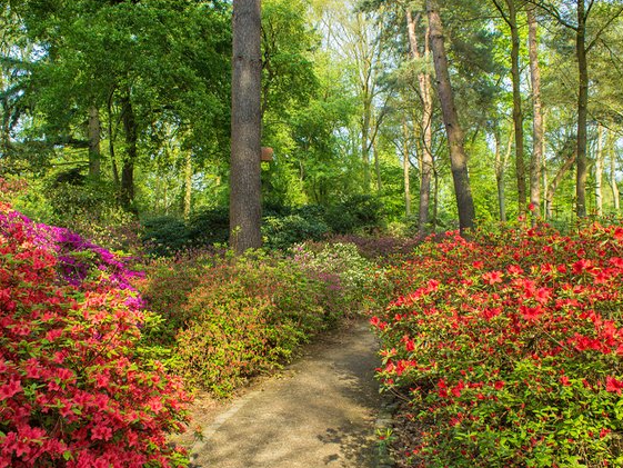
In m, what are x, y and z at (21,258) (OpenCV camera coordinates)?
(-1.52, 0.13, 2.37)

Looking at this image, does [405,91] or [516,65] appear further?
[405,91]

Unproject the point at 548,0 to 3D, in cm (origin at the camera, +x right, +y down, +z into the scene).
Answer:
(484, -478, 941)

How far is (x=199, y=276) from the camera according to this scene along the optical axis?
5653mm

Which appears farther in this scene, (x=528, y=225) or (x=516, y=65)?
(x=516, y=65)

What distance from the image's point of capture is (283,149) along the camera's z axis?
730 inches

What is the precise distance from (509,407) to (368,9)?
1792 centimetres

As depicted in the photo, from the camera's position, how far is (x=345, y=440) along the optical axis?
11.4 ft

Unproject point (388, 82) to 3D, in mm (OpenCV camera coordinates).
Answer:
(3109, -6147, 18592)

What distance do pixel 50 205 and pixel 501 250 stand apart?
10570mm

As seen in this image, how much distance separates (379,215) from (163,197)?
17.6 m

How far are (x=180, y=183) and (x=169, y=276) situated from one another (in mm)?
22993

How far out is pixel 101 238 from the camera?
22.4 ft

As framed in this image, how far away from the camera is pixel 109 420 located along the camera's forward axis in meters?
1.80

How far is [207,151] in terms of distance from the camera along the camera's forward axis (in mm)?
12516

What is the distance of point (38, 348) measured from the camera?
1799 mm

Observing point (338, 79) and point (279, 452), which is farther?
point (338, 79)

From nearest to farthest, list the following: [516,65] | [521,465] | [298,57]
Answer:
[521,465], [516,65], [298,57]

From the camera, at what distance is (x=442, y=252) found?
4915 mm

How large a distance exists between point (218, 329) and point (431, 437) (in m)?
2.53

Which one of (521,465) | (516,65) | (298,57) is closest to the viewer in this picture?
(521,465)

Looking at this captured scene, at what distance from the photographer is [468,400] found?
8.33ft

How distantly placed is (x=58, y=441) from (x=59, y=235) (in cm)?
352
